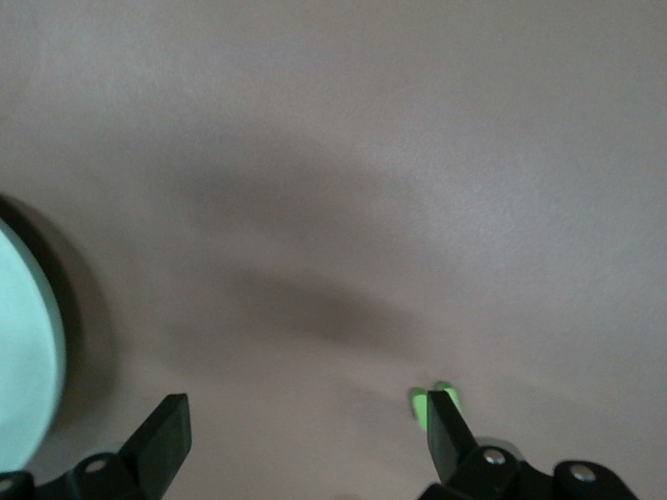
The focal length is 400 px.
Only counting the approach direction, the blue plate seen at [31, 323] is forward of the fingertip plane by 2.8 inches.
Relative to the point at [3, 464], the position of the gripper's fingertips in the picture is higher.
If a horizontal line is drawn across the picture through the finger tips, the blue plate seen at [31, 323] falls above it.
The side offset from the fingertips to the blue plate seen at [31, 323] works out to 6.5 inches to the left.
